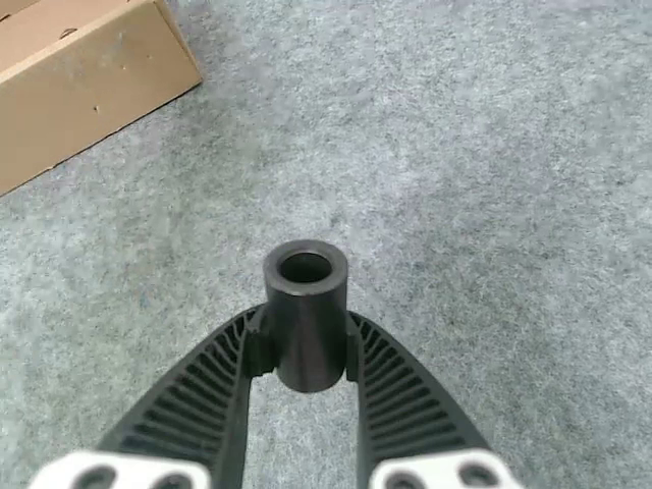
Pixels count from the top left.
Q: Need depth of the black sleeve located at <307, 311> from the camera.
A: It's 99 mm away.
Q: In this photo, does the point at <316, 201> lie less than 110 mm from the point the shot was taken from?
A: no
Q: What's the length of the vector from the point at <130, 263> to the black sleeve located at <307, 311>?
A: About 205 mm, straight-line.
Q: Estimate depth: the point at <11, 414>.
A: Approximately 245 mm.
Q: Which is farther out, the point at <52, 262> or the point at <484, 261>?
A: The point at <52, 262>.
Q: Estimate how far from the lens the point at <359, 151> is.
A: Roughly 272 mm from the viewpoint.
Q: What depth does the camera see the point at <130, 263> at?
A: About 269 mm.
Q: I want to know how far the point at <94, 360> is from the camera.
A: Maybe 249 mm.
